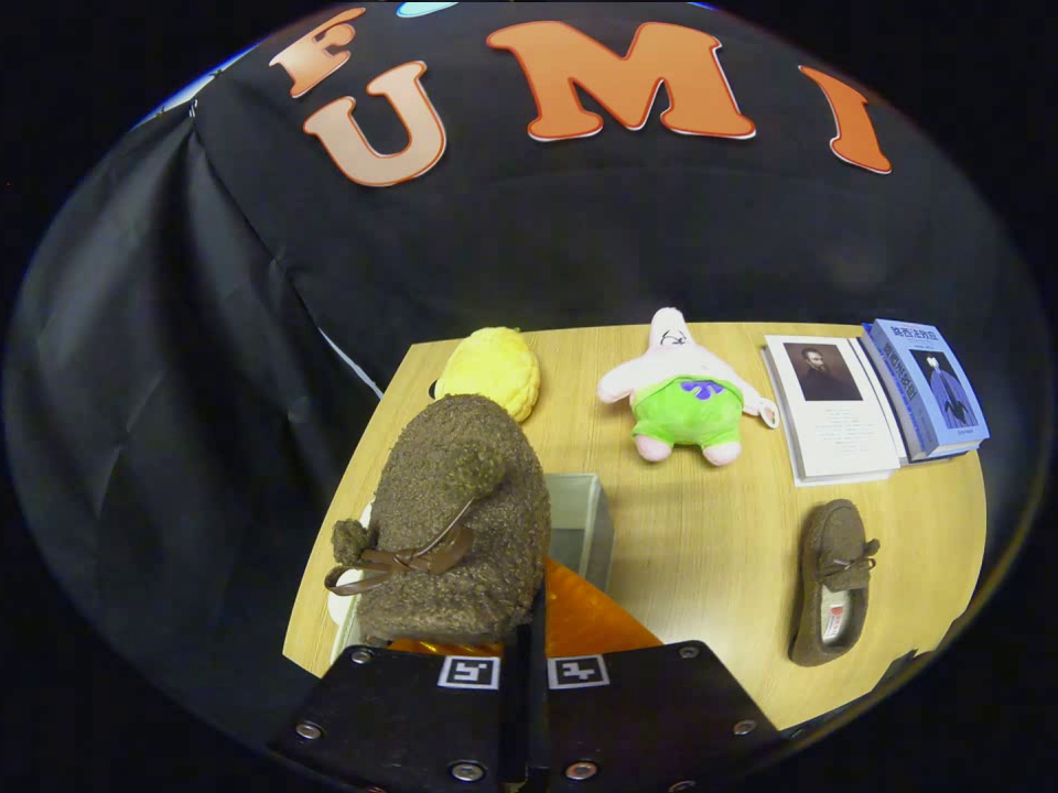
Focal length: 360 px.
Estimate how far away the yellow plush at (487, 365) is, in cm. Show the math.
True span ~ 13.8 cm
Edges: (450, 355), (539, 381)
Span in the image = sqrt((539 - 450)**2 + (381 - 355)**2) = 93 px
Distance from the camera = focal length * true span / span in the image = 360 * 13.8 / 93 = 53.4 cm
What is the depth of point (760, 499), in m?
0.361
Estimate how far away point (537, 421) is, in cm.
53.8
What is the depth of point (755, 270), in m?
0.502
